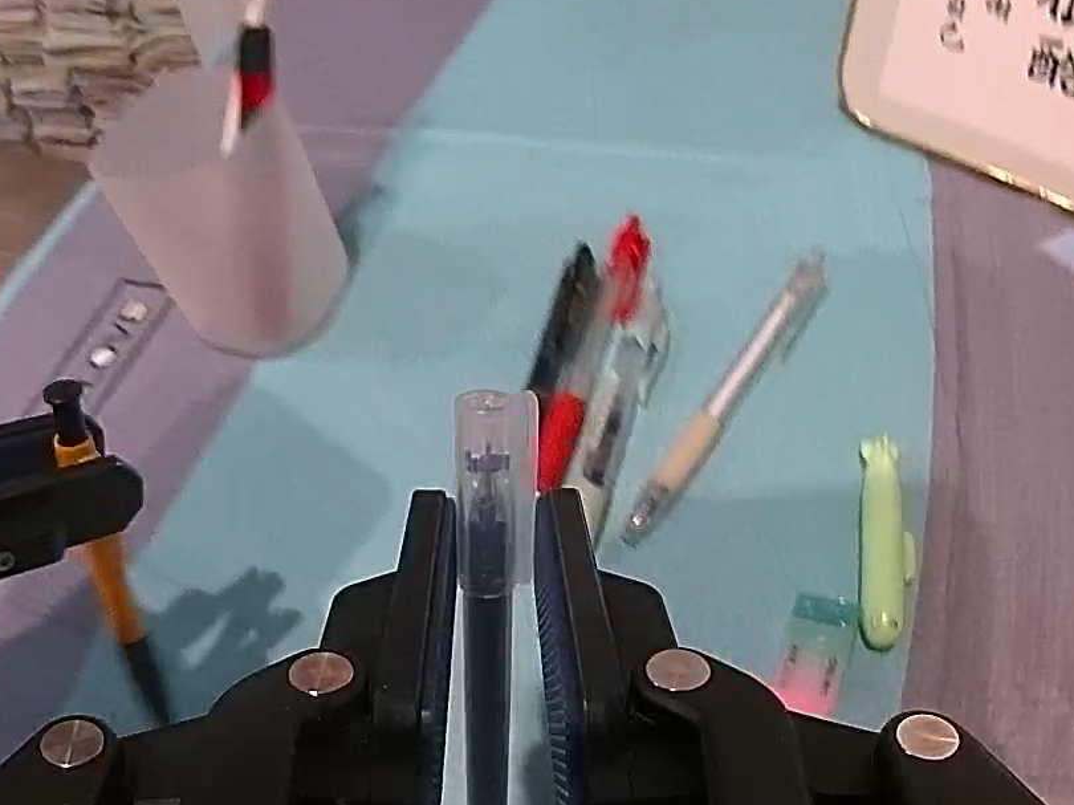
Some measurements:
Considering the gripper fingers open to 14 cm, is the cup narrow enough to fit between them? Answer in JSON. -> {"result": true}
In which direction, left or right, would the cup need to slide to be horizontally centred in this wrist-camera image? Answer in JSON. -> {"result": "right"}
